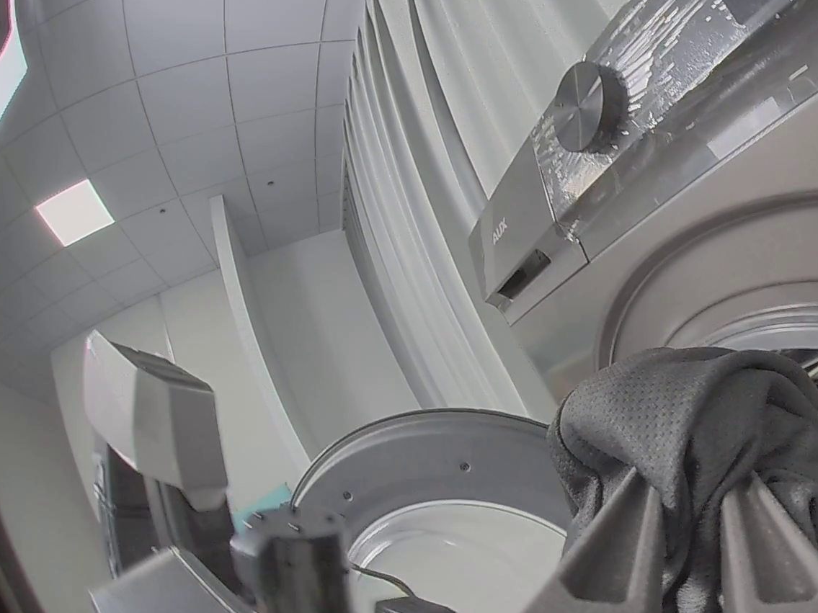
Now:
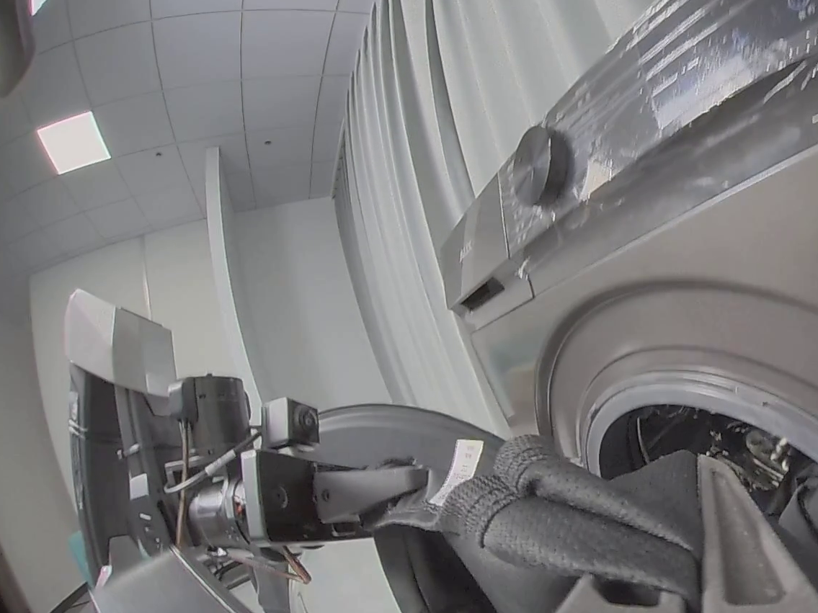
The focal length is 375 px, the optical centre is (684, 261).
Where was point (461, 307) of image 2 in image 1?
[498, 296]
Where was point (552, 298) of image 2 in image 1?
[612, 258]
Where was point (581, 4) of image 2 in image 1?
out of view
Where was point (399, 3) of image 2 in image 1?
[384, 22]
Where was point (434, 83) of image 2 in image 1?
[431, 92]
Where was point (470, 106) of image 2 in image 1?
[470, 109]
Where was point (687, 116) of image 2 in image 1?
[768, 11]
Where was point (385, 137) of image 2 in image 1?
[387, 155]
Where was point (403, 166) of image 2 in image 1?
[410, 180]
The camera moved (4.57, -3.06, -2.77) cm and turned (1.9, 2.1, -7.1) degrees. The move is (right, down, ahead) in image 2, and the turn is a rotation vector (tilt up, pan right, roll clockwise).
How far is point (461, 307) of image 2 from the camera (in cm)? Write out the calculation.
Match in image 1: (498, 296)
Lens distortion: too large to triangulate
Depth ≈ 41.3 cm
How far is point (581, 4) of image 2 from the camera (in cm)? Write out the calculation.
Match in image 1: out of view, so can't triangulate
Depth ≈ 86.6 cm
